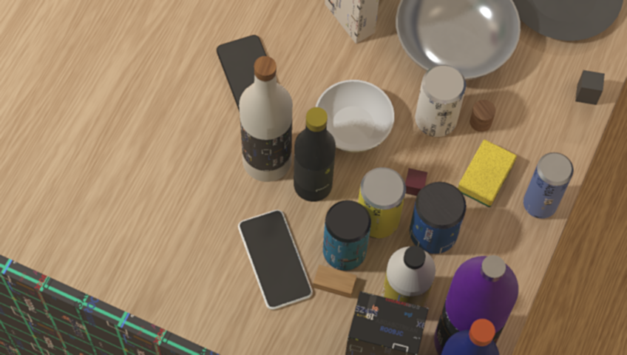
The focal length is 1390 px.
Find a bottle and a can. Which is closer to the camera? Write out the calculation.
Bottle: pixel (478, 298), depth ≈ 178.6 cm
Can: pixel (548, 185), depth ≈ 200.2 cm
Depths: 178.6 < 200.2
Closer: bottle
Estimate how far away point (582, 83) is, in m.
2.158
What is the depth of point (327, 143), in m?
1.975
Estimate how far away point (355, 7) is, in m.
2.145
